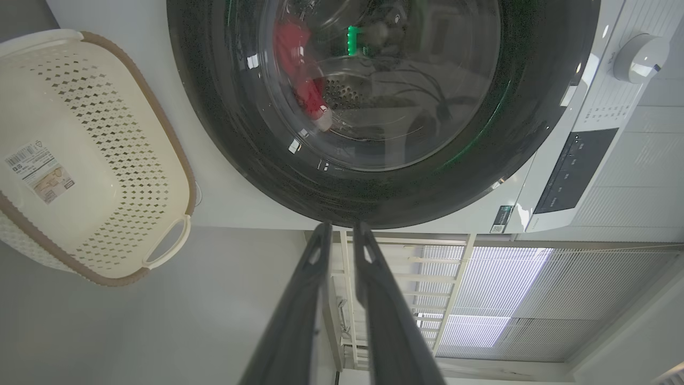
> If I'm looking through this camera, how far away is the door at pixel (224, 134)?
Approx. 0.365 meters.
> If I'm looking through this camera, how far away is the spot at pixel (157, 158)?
Approx. 0.432 meters.
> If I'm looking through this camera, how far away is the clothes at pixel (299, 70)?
Approx. 0.410 meters.
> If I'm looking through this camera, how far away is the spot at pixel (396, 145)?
Approx. 0.416 meters.
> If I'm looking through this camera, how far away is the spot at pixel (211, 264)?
Approx. 0.713 meters.
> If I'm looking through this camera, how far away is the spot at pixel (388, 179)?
Approx. 0.395 meters.
